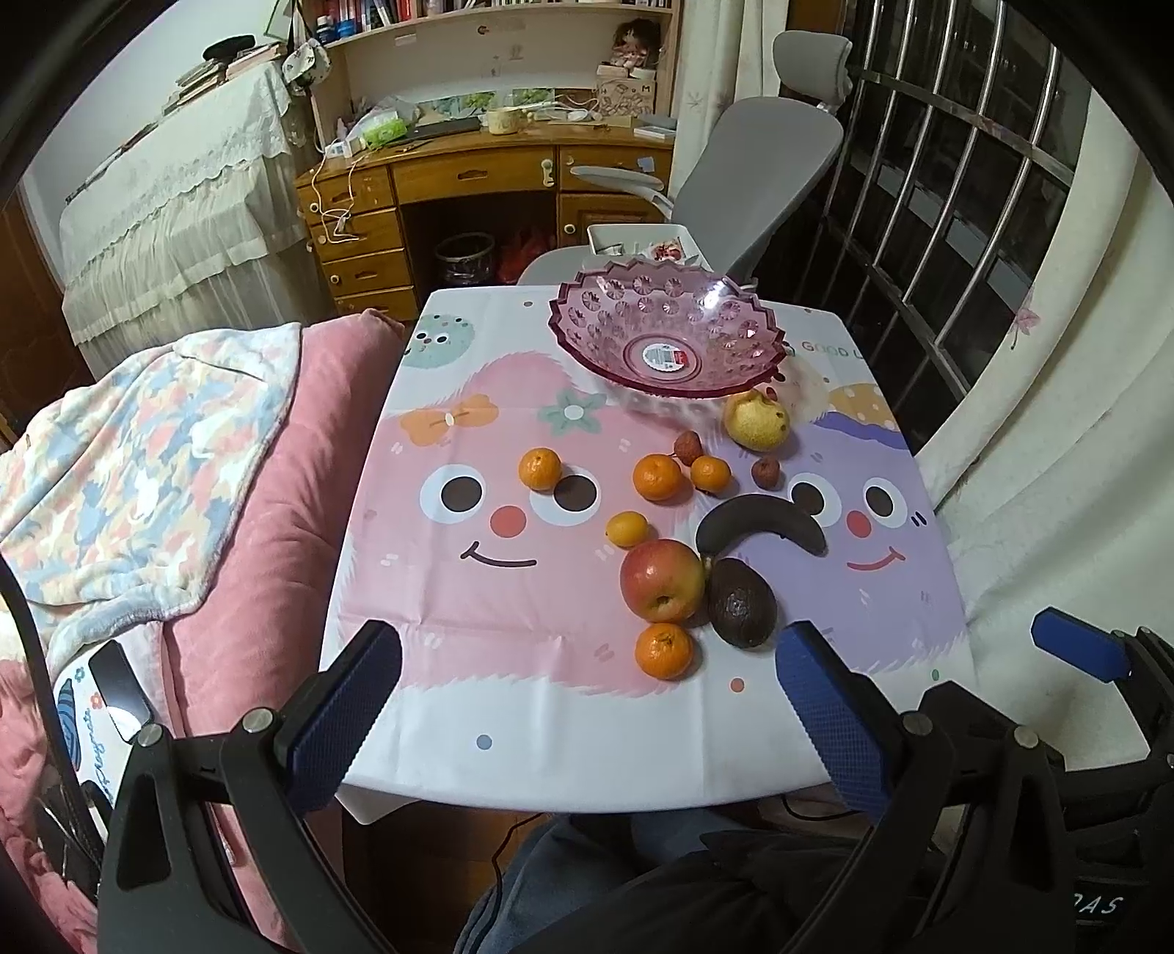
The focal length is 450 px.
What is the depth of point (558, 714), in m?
0.328
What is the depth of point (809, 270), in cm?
87.7
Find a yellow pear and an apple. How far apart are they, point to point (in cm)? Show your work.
Yellow pear: pixel (756, 422), depth ≈ 42.5 cm
Apple: pixel (662, 577), depth ≈ 33.3 cm
Gap across the image ≈ 17.7 cm
Depth gap = 42.5 - 33.3 = 9.2 cm
Straight-line distance = sqrt(gap across the image^2 + depth gap^2) = sqrt(17.7^2 + 9.2^2) = 19.9 cm
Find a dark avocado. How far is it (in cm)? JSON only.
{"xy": [739, 601], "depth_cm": 33.3}
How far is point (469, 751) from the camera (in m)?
0.309
